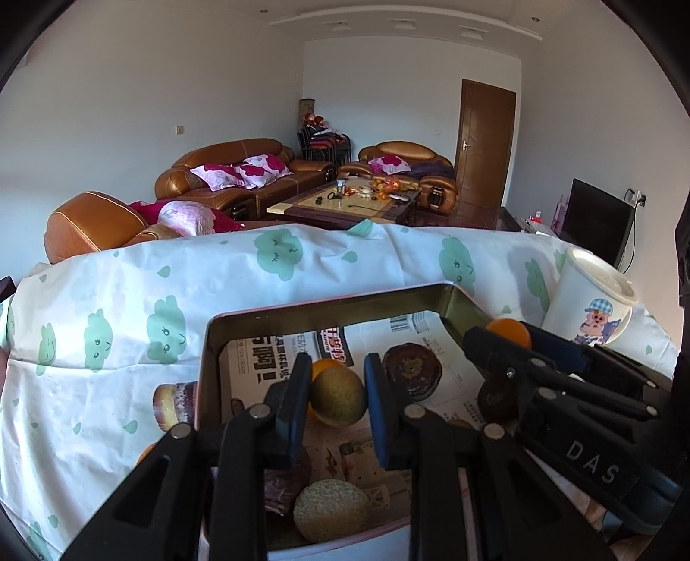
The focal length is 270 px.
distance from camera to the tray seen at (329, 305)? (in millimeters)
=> 193 millimeters.
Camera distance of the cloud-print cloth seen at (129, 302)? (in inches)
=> 7.7 inches.
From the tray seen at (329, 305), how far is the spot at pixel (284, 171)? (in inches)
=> 119.0 inches.
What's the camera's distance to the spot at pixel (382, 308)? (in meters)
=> 0.213 meters.
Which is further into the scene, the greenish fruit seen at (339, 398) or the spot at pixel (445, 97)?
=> The spot at pixel (445, 97).
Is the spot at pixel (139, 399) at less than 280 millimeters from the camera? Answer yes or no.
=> Yes.
